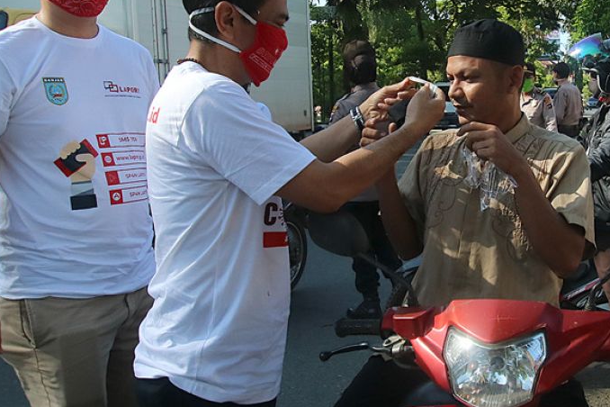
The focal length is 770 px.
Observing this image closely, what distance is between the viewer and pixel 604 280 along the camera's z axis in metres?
2.00

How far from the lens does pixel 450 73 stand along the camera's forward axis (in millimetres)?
2178

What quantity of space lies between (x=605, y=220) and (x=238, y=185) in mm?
2913

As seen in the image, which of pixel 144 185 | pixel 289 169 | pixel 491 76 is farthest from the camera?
pixel 144 185

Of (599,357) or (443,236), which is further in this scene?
(443,236)

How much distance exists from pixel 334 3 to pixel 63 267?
2113 centimetres

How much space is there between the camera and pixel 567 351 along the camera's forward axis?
65.0 inches

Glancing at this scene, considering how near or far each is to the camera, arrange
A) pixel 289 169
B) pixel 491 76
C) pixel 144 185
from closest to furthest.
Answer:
pixel 289 169 < pixel 491 76 < pixel 144 185

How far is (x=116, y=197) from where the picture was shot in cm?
239

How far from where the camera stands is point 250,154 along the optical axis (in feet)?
5.62

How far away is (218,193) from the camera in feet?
5.82

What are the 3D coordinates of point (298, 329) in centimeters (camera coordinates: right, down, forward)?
(-4, 87, 536)

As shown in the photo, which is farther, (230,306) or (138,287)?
(138,287)

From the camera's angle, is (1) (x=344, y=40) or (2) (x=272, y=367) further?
(1) (x=344, y=40)

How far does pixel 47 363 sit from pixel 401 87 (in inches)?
49.9

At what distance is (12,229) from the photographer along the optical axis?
7.50ft

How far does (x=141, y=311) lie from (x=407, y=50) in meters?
27.0

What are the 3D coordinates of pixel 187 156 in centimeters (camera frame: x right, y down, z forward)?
(-26, -11, 177)

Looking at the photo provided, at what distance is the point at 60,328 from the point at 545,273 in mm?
1371

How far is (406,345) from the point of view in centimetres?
189

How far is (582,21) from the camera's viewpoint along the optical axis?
2180cm

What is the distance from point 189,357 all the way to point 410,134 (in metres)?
0.74

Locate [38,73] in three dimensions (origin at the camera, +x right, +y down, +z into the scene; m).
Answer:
(-0.76, -0.37, 2.27)
